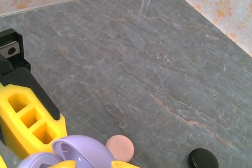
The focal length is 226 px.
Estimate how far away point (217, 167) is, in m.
0.37
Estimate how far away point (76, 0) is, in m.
0.65
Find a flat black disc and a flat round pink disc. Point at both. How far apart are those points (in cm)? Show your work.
Flat black disc: pixel (203, 161), depth ≈ 37.6 cm
Flat round pink disc: pixel (120, 147), depth ≈ 37.7 cm
Offset in the image plane ≈ 14.2 cm
Depth offset = 37.7 - 37.6 = 0.1 cm
Distance = √(offset in the image plane² + depth offset²) = √(14.2² + 0.1²) = 14.2 cm
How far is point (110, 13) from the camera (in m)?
0.63
